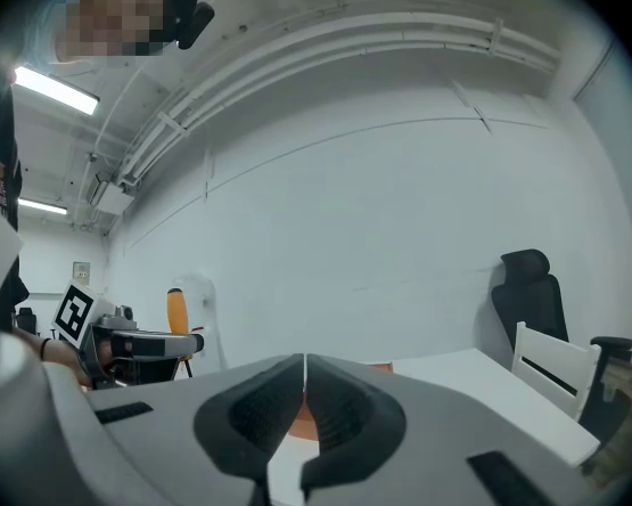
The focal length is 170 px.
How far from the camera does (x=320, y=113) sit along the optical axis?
122.9 centimetres

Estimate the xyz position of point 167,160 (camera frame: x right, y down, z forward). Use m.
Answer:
(-2.310, -1.524, 2.043)

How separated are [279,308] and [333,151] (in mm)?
1128

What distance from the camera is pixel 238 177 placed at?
136.6 cm

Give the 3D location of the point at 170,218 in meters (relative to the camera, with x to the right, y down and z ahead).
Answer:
(-1.731, -0.448, 1.672)

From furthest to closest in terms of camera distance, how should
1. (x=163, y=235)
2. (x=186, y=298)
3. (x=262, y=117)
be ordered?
(x=163, y=235)
(x=262, y=117)
(x=186, y=298)

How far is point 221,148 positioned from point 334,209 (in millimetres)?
1492

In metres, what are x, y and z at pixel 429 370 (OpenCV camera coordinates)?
(0.404, 0.402, 0.460)

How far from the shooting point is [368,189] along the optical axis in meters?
1.00

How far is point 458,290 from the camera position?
2.503 ft

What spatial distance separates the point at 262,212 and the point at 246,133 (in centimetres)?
97.2

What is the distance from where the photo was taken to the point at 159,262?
1621 mm

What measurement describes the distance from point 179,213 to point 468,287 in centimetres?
257.9

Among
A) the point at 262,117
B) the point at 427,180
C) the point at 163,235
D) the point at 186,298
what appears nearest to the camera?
the point at 427,180

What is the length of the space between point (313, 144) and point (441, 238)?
1.06 m

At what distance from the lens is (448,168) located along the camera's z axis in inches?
34.27

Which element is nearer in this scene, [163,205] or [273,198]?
[273,198]

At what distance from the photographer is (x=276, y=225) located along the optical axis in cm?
115.8

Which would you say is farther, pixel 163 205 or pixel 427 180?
pixel 163 205

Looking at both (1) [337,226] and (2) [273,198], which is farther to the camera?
(2) [273,198]

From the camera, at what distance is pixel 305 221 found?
109.3 centimetres

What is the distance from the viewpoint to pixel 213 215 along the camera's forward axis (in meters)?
1.39

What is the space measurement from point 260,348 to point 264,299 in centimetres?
35.3
